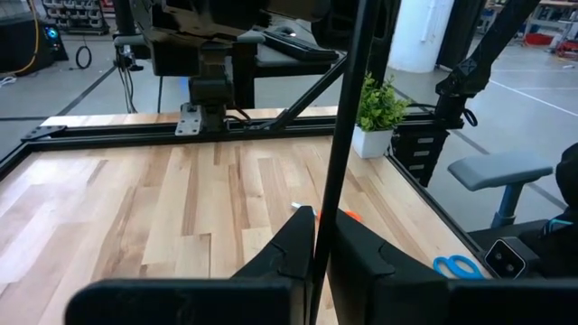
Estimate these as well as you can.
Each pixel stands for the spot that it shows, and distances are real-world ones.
Work out how far the point at x=181, y=253 is from the point at x=32, y=133.
Answer:
50.0 cm
how far away is the point at x=417, y=200 from the camera in this shot
Answer:
51.5 cm
Determine the additional camera distance of the point at x=503, y=136 over the point at x=32, y=133.
Answer:
210.7 cm
Depth-wise, which is further back, the point at x=234, y=211 or the point at x=490, y=93?
Answer:
The point at x=490, y=93
What is the depth value of the point at x=388, y=205?
Answer:
50.2 cm
